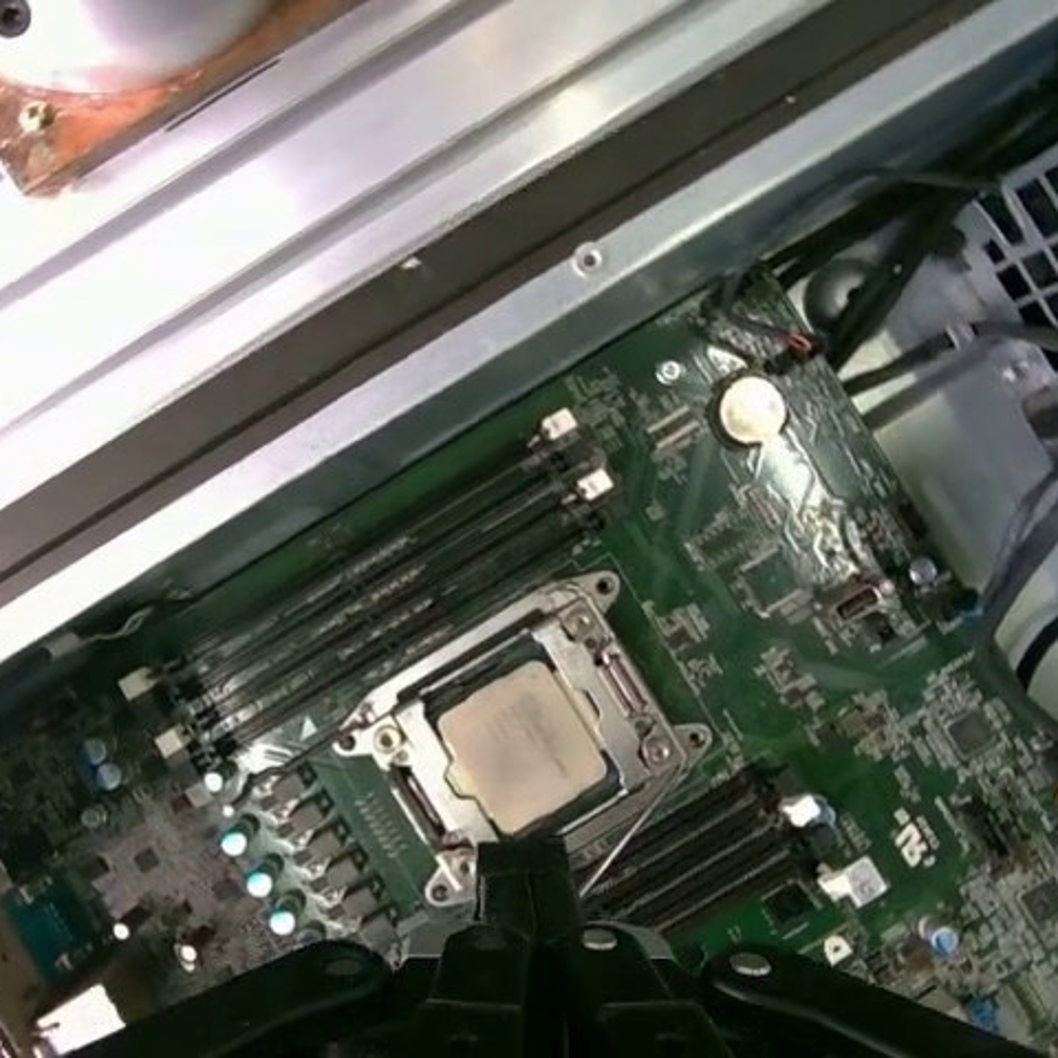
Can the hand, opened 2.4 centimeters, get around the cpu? No.
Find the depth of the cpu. 26.5 centimeters, roughly.
